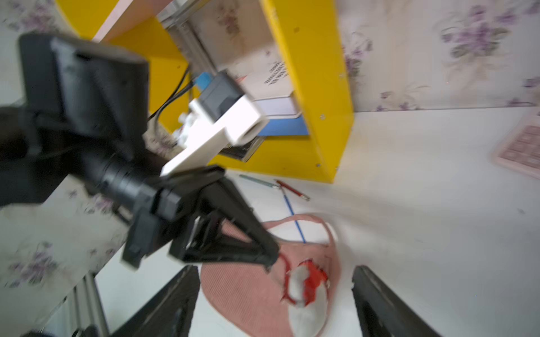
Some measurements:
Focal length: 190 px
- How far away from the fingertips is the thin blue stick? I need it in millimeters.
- 364 mm
